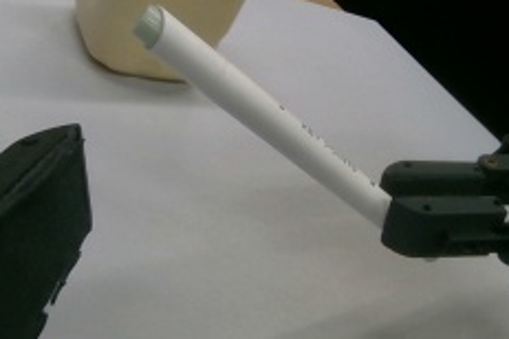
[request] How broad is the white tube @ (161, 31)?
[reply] 1.2 centimetres
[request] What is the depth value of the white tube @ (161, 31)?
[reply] 13.3 centimetres
